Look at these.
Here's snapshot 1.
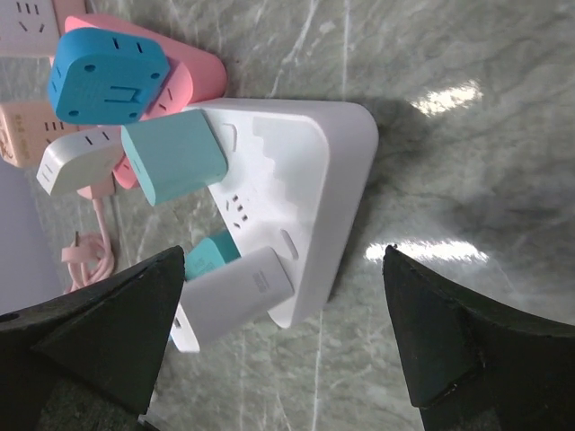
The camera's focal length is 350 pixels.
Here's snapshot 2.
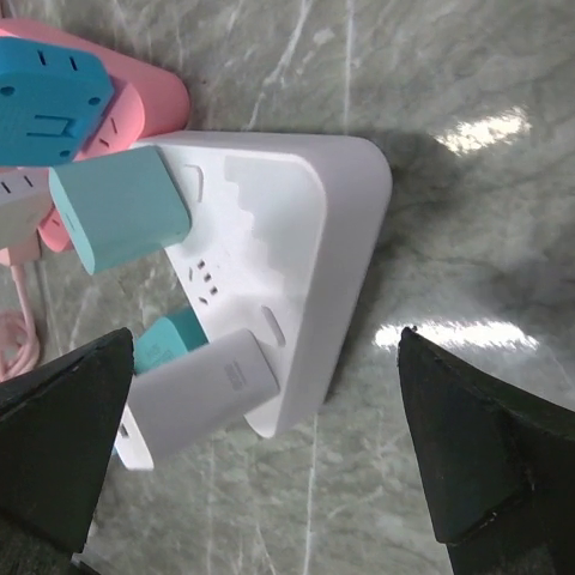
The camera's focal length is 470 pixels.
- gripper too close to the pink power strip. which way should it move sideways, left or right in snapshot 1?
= right
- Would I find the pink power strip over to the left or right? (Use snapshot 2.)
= left
